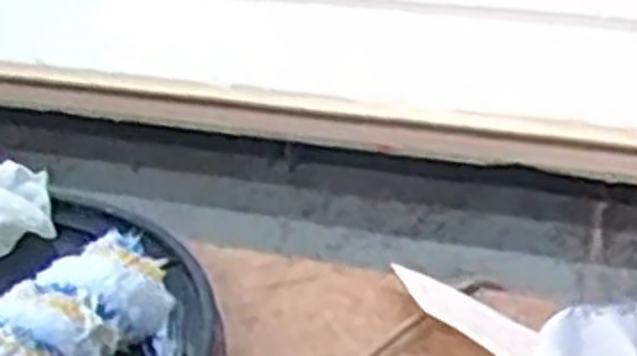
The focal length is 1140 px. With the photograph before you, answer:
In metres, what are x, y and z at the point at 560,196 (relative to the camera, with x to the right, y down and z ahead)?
(0.474, 0.038, 2.300)

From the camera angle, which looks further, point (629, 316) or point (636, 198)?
point (636, 198)

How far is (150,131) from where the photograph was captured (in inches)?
96.43

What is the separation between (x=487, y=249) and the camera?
222.5cm

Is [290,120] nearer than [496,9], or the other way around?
[290,120]

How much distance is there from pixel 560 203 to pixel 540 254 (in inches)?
5.10

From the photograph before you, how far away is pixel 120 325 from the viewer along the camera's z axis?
0.627 meters

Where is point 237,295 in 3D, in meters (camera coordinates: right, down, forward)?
(-0.053, 0.076, 0.740)

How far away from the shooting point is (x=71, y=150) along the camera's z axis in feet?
7.924

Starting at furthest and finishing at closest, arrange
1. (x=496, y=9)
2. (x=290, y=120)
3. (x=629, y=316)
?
(x=496, y=9)
(x=290, y=120)
(x=629, y=316)

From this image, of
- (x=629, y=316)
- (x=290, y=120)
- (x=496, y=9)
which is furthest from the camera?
(x=496, y=9)

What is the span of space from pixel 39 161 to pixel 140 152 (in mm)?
216

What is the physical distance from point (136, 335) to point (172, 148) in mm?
1850

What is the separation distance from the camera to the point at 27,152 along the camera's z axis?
2.413 meters

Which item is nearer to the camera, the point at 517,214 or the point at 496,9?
the point at 517,214

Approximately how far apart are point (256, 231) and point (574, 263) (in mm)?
608

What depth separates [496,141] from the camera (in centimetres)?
219.7

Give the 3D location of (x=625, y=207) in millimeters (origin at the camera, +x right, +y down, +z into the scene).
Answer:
(590, 58, 2264)

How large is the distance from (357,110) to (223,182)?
1.205ft

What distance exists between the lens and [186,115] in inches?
89.34

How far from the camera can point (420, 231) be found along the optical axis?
7.345 feet

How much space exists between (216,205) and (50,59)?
0.509m

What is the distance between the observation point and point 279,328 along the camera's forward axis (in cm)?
71.8
